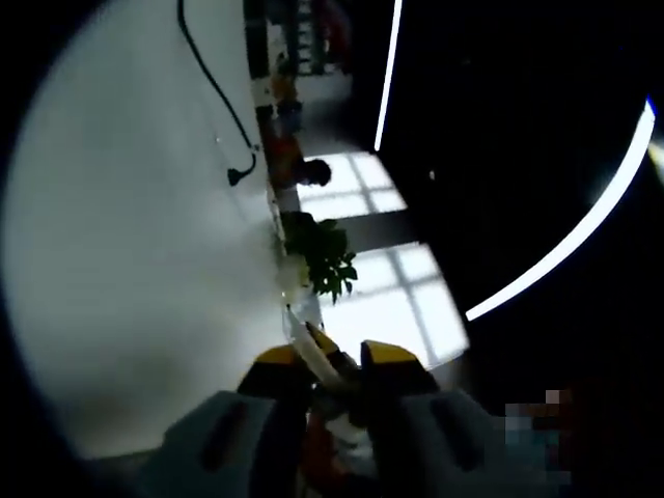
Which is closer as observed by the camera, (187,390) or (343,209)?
(187,390)

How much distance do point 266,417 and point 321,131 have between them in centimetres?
539.3

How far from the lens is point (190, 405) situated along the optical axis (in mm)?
116

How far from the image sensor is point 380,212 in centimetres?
339.0

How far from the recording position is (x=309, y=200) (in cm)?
345.5

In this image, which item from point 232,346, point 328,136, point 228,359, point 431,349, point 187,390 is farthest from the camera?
point 328,136

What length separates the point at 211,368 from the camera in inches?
7.15

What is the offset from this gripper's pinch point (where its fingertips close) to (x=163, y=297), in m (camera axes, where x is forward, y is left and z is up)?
(0.013, 0.147, 0.007)

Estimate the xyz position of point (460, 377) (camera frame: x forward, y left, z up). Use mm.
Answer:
(2093, -1564, -1678)

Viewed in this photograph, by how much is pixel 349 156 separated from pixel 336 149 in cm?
32.5

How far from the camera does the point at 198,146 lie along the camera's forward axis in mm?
238

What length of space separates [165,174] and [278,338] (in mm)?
585

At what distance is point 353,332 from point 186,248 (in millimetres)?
2443

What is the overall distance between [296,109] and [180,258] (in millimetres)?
3554

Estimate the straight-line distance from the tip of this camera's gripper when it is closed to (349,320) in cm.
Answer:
250.2

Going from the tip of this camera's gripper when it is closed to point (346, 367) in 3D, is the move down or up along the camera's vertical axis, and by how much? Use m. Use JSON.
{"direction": "down", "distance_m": 0.091}

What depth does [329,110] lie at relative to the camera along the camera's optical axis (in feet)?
14.630

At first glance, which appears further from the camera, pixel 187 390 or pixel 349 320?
pixel 349 320

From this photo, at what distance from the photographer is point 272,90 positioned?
7.001ft

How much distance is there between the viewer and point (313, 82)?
12.248 ft

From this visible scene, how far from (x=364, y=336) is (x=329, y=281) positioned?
1.662 m

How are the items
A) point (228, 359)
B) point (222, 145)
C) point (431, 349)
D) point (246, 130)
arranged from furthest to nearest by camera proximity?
point (431, 349) > point (246, 130) > point (222, 145) > point (228, 359)

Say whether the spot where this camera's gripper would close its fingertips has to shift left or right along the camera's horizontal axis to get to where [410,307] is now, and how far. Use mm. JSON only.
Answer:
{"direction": "right", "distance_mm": 920}

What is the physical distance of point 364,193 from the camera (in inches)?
142.56

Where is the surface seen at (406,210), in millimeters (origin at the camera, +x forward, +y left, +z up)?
(3454, -1125, 604)

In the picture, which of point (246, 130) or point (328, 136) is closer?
point (246, 130)

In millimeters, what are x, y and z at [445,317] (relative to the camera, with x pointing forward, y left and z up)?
(2522, -1422, -948)
